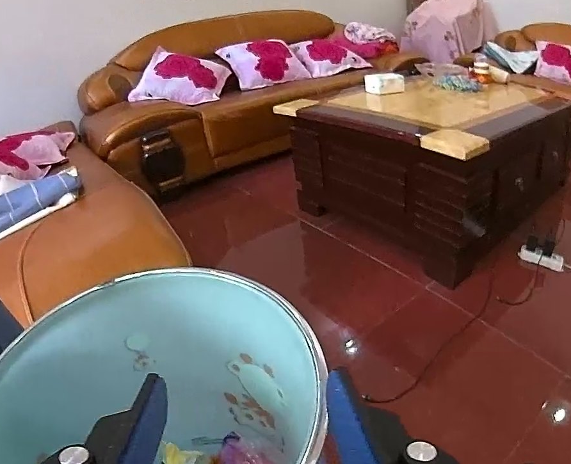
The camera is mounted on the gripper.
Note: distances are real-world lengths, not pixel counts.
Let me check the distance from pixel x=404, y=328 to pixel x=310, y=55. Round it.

approx. 200 centimeters

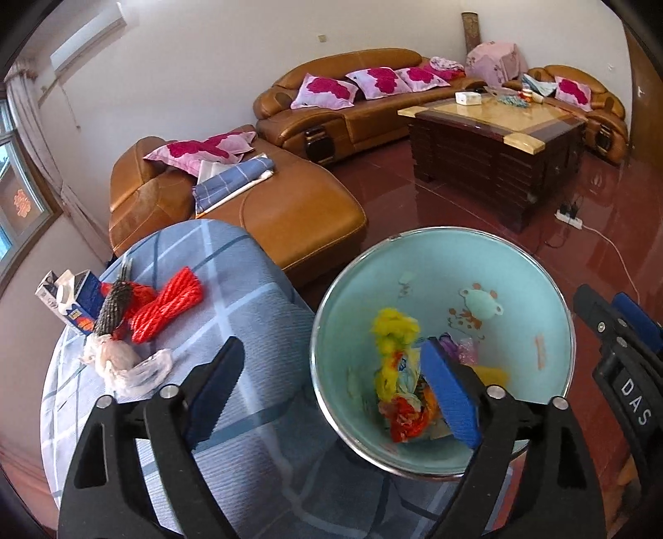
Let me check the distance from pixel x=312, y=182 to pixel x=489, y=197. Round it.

approx. 84 centimeters

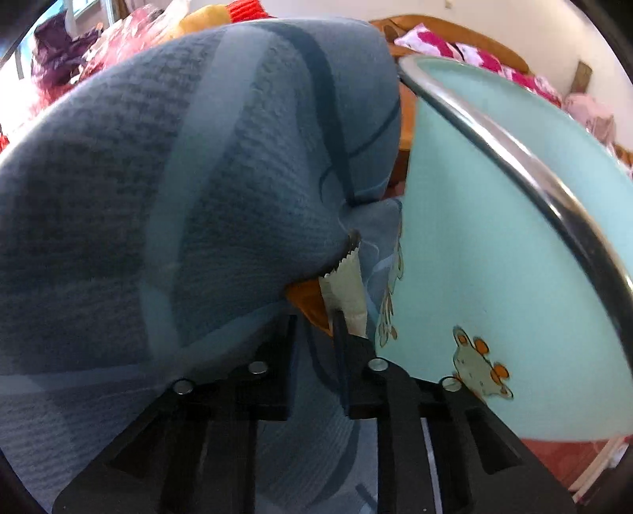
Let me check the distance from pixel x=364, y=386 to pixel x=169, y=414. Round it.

approx. 6 centimeters

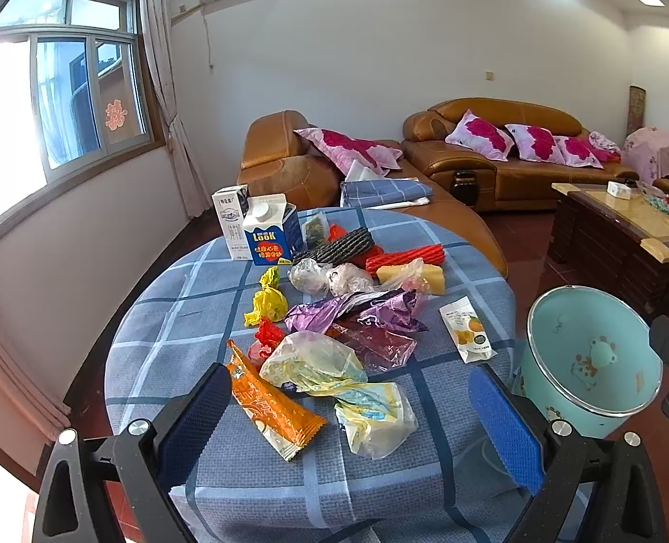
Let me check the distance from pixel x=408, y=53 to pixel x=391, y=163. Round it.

approx. 133 centimeters

